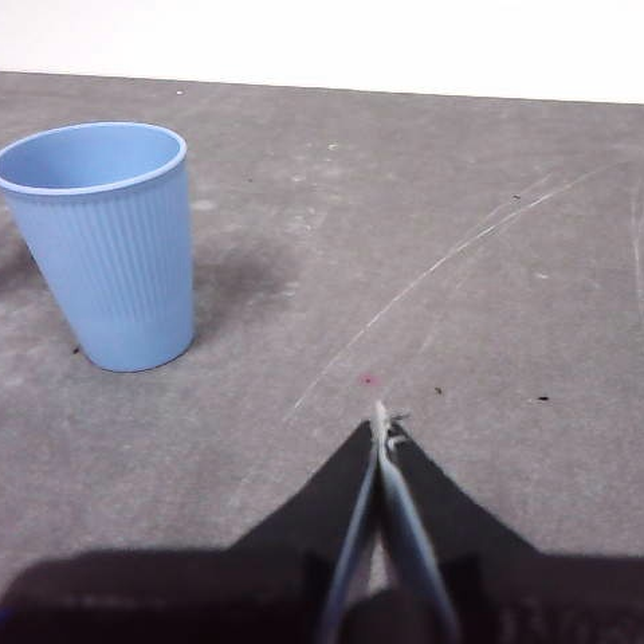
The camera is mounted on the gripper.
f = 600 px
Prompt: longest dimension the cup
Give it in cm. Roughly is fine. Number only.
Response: 12

